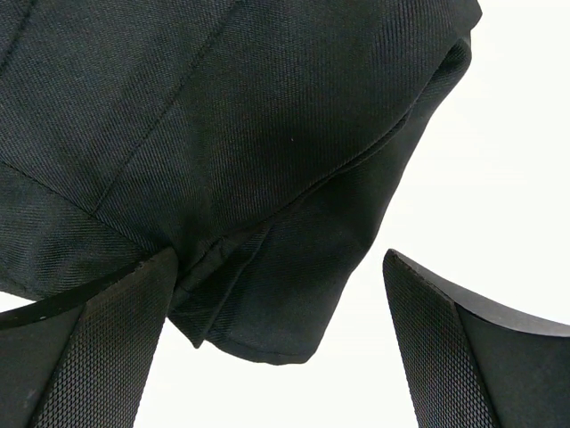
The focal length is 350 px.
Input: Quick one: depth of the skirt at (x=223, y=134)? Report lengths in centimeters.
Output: 12.9 cm.
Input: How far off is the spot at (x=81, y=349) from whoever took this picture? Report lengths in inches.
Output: 3.2 in.
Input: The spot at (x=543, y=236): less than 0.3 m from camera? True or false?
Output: True.
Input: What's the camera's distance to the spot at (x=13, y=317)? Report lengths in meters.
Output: 0.075 m.
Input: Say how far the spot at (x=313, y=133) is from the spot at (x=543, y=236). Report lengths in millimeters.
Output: 158 mm.
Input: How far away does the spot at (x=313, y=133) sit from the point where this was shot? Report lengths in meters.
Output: 0.128 m.
